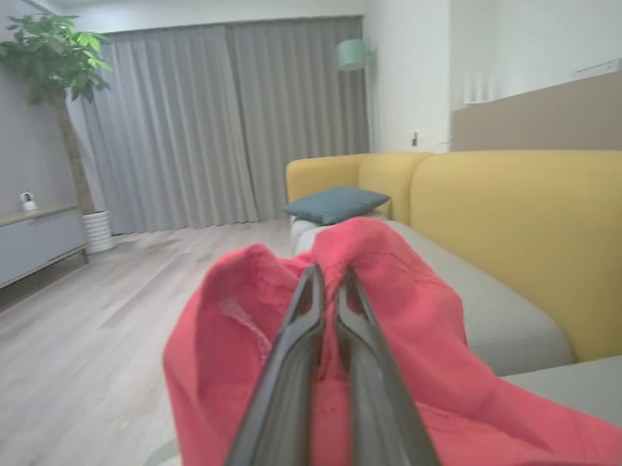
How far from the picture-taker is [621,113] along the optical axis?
2.634 ft

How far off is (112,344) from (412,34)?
2.531 meters

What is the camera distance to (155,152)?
3.562 m

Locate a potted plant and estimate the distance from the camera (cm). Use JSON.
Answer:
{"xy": [53, 58], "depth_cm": 252.2}

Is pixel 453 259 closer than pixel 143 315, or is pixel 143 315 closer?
pixel 453 259

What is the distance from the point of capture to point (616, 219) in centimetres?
54.6

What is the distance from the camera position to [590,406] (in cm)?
37.2

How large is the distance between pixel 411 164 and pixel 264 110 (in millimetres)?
2392

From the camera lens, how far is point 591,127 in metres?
0.898

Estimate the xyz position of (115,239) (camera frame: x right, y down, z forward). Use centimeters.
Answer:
(-207.9, 7.5, 344.5)

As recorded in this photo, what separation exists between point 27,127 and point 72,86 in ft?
1.637

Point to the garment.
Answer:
(225,349)

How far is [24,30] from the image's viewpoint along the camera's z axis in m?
2.485

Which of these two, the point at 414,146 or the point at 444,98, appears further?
the point at 414,146

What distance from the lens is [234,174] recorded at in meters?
3.657

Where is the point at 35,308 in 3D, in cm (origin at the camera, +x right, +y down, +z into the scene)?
(-160.7, 44.0, 185.5)

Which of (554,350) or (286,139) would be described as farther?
(286,139)

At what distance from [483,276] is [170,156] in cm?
351.7

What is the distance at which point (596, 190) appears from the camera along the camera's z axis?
0.595m
